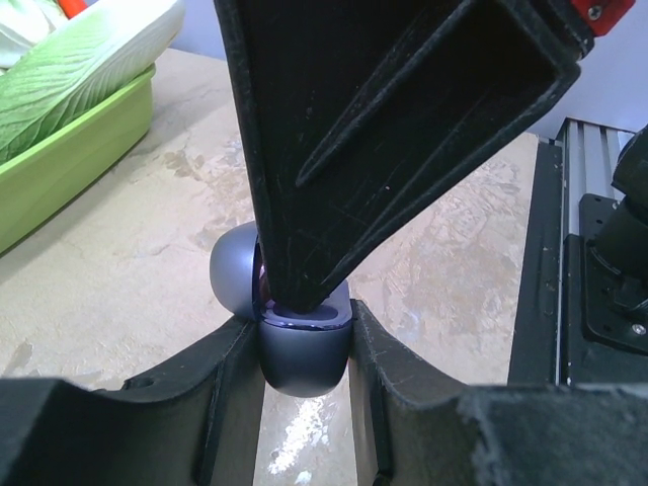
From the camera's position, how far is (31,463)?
0.110 ft

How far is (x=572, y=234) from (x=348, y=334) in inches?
14.82

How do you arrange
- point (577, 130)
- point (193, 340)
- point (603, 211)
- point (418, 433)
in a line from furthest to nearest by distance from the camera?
point (577, 130) → point (603, 211) → point (193, 340) → point (418, 433)

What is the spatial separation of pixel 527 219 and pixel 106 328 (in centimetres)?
41.3

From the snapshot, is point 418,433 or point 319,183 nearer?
point 418,433

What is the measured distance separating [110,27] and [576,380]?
1.730 ft

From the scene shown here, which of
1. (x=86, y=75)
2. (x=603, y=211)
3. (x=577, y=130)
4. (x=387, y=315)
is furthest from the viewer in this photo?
(x=577, y=130)

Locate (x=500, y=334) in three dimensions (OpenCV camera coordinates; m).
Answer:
(0.138, 0.072, 0.318)

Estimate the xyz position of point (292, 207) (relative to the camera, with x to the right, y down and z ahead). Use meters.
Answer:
(-0.009, -0.009, 0.089)

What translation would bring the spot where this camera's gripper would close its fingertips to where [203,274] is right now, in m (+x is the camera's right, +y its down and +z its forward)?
(-0.103, 0.001, 0.197)

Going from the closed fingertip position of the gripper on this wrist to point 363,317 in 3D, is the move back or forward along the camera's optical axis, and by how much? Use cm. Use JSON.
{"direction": "back", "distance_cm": 2.5}

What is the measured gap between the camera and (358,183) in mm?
87

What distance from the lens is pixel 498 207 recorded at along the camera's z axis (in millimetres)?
433

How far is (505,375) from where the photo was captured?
293 mm

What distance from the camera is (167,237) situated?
37.6cm

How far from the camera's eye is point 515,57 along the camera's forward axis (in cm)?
7.1

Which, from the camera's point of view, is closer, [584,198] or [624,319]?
[624,319]

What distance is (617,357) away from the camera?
0.301 metres

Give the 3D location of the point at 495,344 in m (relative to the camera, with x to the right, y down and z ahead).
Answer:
(0.131, 0.078, 0.311)

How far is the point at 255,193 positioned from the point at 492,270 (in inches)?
12.91

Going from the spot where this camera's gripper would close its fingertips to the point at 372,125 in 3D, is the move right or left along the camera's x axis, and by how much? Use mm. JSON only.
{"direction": "right", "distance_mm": 17}

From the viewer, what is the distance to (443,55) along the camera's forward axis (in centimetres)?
7.4

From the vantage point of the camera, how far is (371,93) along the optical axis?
7.5 centimetres

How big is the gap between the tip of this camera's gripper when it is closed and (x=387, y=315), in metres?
0.189

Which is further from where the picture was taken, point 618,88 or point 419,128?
point 618,88

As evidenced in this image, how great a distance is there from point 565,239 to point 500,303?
0.126 m

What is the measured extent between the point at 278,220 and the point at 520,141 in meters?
0.541
